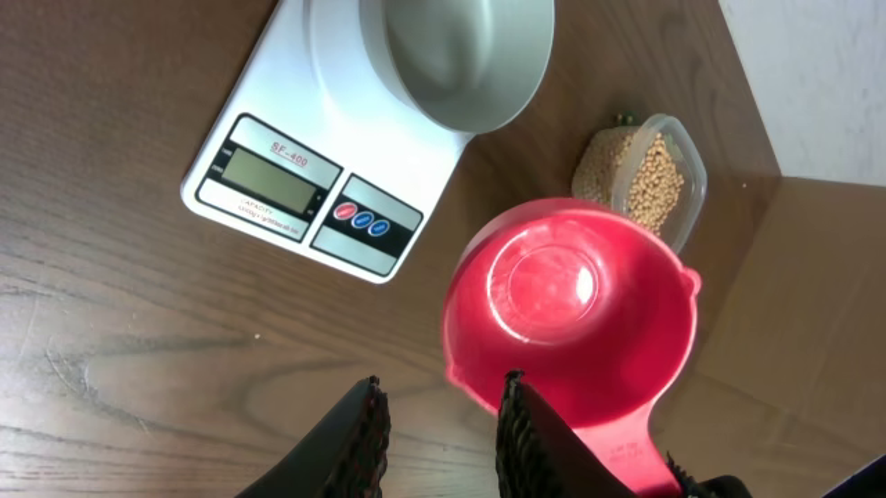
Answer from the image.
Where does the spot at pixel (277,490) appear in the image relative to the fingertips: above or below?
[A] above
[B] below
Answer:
B
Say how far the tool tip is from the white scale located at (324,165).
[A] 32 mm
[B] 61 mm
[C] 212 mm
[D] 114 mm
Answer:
C
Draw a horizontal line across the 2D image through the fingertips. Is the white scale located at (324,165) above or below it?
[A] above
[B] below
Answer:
A
